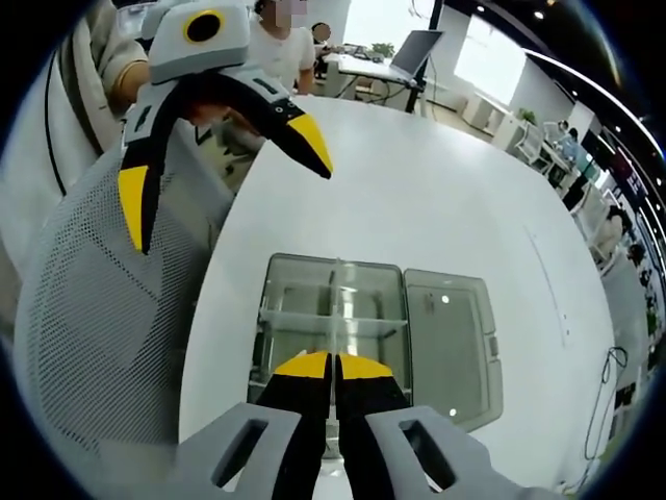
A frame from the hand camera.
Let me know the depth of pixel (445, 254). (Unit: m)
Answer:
0.268
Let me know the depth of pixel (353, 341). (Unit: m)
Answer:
0.193
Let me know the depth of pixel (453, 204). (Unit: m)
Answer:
0.332
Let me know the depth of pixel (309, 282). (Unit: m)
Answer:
0.218
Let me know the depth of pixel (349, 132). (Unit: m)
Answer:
0.425
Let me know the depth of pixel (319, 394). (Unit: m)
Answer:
0.067
